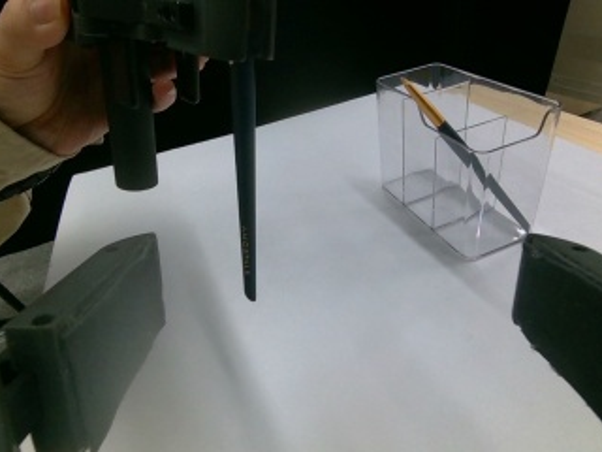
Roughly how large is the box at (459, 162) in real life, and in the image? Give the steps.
True size ≈ 12.6 cm
Edges: (381, 143), (541, 183)
Size in the image = sqrt((541 - 381)^2 + (183 - 143)^2) = 165 px
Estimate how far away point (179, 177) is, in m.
0.462
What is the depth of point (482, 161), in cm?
24.3
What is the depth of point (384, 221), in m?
0.340
